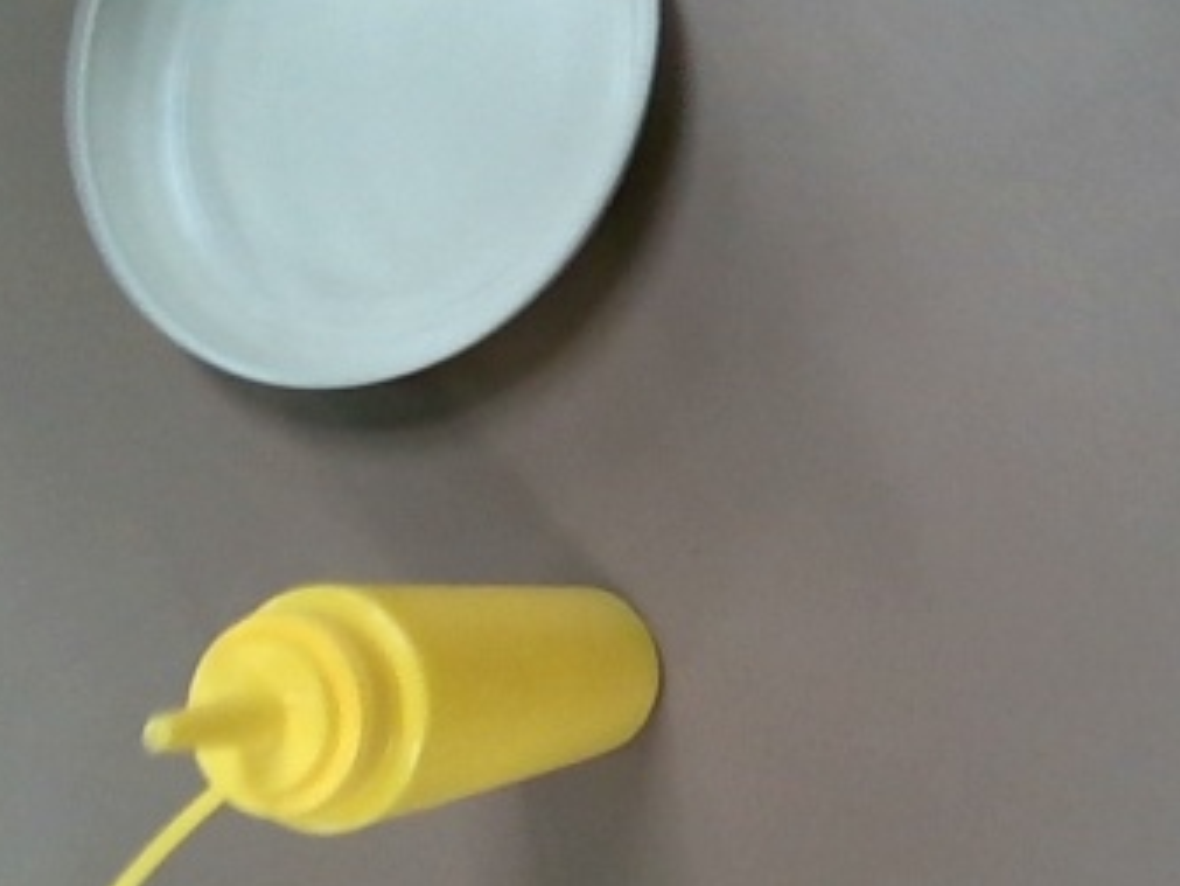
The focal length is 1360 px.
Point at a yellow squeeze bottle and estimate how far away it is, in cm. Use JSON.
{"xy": [348, 709], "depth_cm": 25.3}
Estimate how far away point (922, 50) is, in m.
0.38
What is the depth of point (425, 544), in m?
0.42
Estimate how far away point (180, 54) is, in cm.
44.3
